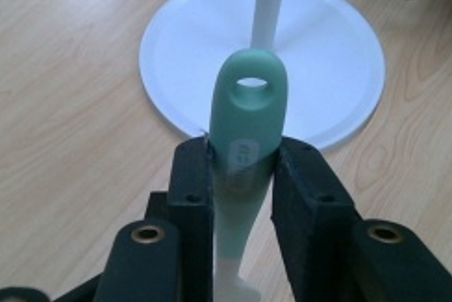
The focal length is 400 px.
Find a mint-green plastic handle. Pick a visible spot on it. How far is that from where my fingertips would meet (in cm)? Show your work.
Where the fingertips would meet: pixel (236, 175), depth ≈ 11.4 cm
Mint-green plastic handle: pixel (249, 95), depth ≈ 9.3 cm
Forward = object depth − fingertip depth = 9.3 − 11.4 = -2.1 cm
Right of the fingertips ≈ 0.1 cm
Down from the fingertips ≈ -2.0 cm
Total distance = √(forward² + right² + down²) = √((-2.1)² + 0.1² + (-2.0)²) = 2.9 cm
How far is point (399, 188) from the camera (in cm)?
29.2
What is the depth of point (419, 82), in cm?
34.0
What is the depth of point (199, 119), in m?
0.316
